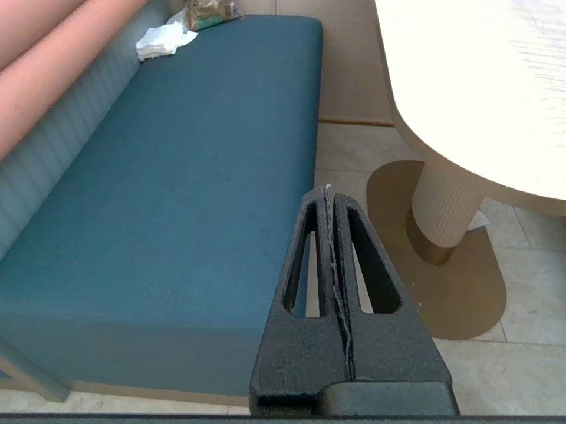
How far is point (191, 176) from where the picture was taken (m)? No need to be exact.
0.81
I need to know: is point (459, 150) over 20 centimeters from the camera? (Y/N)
Y
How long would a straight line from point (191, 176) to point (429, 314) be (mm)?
747
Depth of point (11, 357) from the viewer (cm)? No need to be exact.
76
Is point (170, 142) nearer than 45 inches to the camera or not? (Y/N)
Y
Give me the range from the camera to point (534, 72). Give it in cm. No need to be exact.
50
